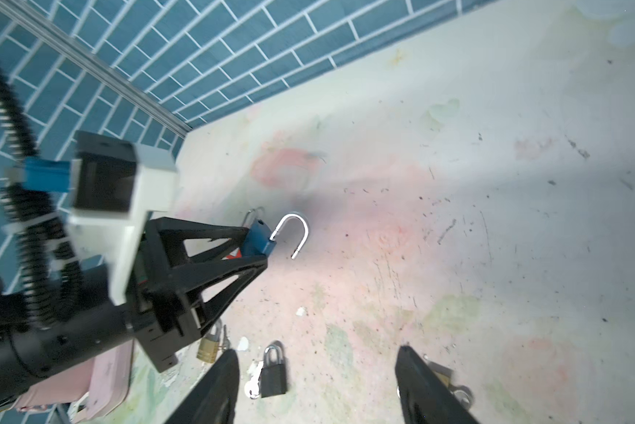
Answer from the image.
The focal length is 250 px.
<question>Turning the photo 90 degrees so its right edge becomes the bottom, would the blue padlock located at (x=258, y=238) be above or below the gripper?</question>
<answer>Above.</answer>
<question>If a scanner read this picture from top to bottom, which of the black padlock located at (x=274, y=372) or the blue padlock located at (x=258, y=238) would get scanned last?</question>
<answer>The black padlock.</answer>
